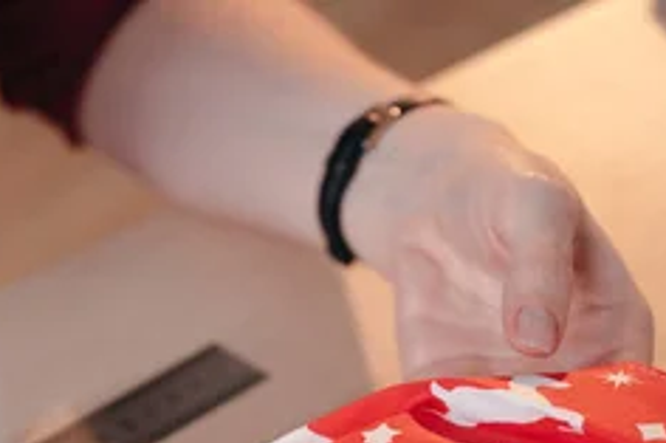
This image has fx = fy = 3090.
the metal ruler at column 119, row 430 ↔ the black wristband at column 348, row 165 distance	12.6 centimeters.
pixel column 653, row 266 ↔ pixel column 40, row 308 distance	19.5 centimeters.
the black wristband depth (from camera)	99.1 centimeters.
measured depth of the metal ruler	93.3 centimeters.
